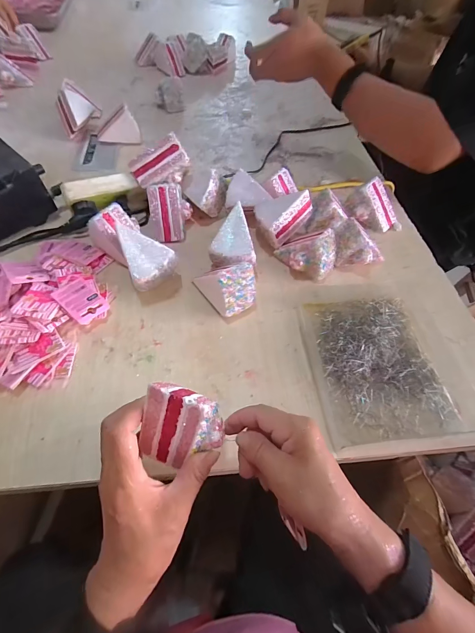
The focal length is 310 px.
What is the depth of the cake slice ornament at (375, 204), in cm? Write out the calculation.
Opposite edges: (361, 183), (381, 232)
True size ≈ 9.2 cm
Size in pixels = √((381 − 361)² + (232 − 183)²) = 53 px
Distance = focal length × true size / size in pixels = 310 × 9.2 / 53 = 53.8 cm
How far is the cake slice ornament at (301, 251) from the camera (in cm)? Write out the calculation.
Opposite edges: (273, 253), (335, 253)
True size ≈ 9.4 cm
Size in pixels = 335 − 273 = 62 px
Distance = focal length × true size / size in pixels = 310 × 9.4 / 62 = 47.0 cm
